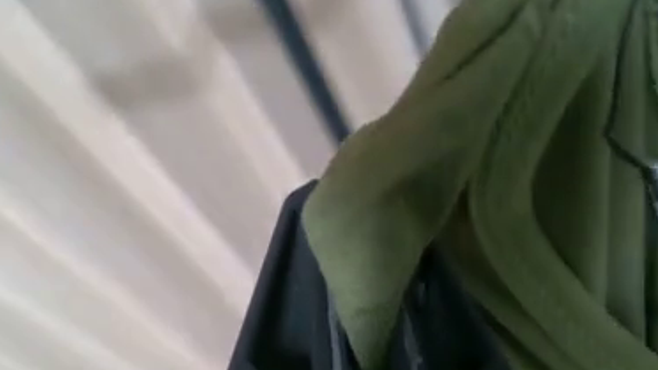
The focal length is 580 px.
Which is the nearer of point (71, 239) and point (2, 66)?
point (2, 66)

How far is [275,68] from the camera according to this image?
0.713m

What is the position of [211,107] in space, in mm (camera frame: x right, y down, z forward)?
(-153, -99, 741)

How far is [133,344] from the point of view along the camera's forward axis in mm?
1089

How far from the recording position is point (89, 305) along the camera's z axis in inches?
38.40

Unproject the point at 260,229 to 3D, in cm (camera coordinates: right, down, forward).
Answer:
(-10.9, 7.1, 90.0)

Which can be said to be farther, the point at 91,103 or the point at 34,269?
the point at 34,269

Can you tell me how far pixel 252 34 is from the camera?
676 millimetres

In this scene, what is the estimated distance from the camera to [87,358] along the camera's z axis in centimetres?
112.8

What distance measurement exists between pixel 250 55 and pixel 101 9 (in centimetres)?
17.0

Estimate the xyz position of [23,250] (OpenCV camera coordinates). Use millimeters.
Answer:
(-475, 102, 862)

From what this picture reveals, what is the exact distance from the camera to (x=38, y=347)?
1.095m

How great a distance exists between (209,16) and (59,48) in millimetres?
173

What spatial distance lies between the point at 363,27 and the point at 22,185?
1.639 ft

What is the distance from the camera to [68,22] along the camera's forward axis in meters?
0.630

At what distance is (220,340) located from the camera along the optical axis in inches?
43.96

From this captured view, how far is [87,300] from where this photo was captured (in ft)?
3.165

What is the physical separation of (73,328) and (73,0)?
2.176 ft

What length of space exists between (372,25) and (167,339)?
73.5cm

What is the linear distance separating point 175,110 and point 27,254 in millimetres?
368
